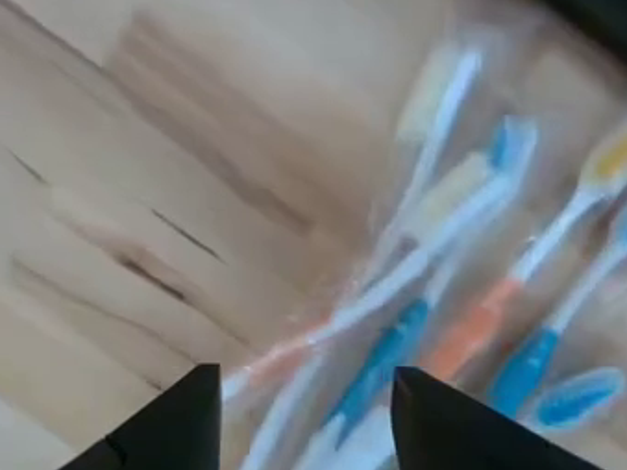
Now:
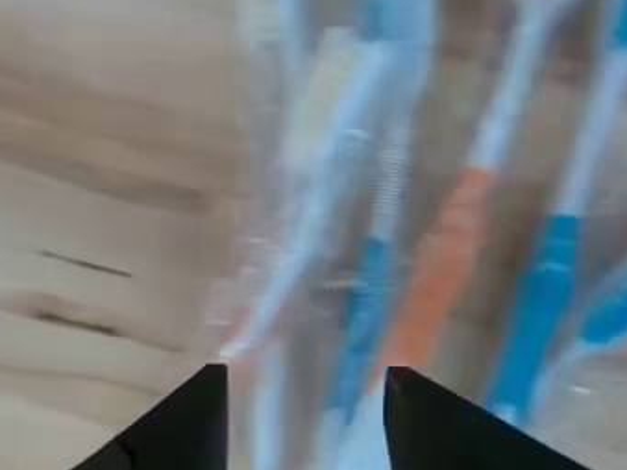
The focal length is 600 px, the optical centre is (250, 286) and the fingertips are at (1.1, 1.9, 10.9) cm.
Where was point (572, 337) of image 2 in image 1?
[530, 414]
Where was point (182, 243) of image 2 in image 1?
[275, 250]
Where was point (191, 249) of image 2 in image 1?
[279, 258]
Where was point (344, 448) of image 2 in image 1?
[343, 442]
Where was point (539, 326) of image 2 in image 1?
[511, 400]
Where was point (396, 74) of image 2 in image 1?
[496, 201]
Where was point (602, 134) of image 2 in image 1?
[590, 289]
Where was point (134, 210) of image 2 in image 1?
[250, 212]
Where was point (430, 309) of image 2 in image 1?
[444, 363]
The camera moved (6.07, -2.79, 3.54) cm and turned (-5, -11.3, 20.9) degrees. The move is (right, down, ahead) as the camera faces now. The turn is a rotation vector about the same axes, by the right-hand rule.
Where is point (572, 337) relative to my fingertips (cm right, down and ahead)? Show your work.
Same point in image 1: (530, 414)
Lens distortion: small
With the camera's turn undone = (530, 414) rotated by (5, 11.3, -20.9) degrees = (708, 230)
Disparity in x = 708 - 572 = 136 px
Pixels from centre = 708 - 250 = 458 px
Depth = (focal length * move right - pixels from centre * move ahead) / disparity = (600 * 6.07 - 458 * 3.54) / 136 = (3642 - 1621.32) / 136 = 2020.68 / 136 = 14.9 cm
Right of the camera = (x - centre x) * depth / focal length = (572 - 250) * 14.9 / 600 = 8.0 cm
Down from the camera = (y - centre y) * depth / focal length = (337 - 286) * 14.9 / 600 = 1.3 cm
From the fingertips = (right, down, depth) - fingertips = (8.0, 1.3, 14.9) - (1.1, 1.9, 10.9) = (6.9, -0.6, 4.0) cm
Is that point where the fingertips would close? no
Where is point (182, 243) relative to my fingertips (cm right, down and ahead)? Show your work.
Same point in image 1: (275, 250)
Lens distortion: small
With the camera's turn undone = (275, 250) rotated by (5, 11.3, -20.9) degrees = (369, 168)
Disparity in x = 369 - 182 = 187 px
Pixels from centre = 369 - 250 = 119 px
Depth = (focal length * move right - pixels from centre * move ahead) / disparity = (600 * 6.07 - 119 * 3.54) / 187 = (3642 - 421.26) / 187 = 3220.74 / 187 = 17.2 cm
Right of the camera = (x - centre x) * depth / focal length = (182 - 250) * 17.2 / 600 = -1.9 cm
Down from the camera = (y - centre y) * depth / focal length = (243 - 286) * 17.2 / 600 = -1.2 cm
From the fingertips = (right, down, depth) - fingertips = (-1.9, -1.2, 17.2) - (1.1, 1.9, 10.9) = (-3.0, -3.1, 6.3) cm
Is that point where the fingertips would close? no
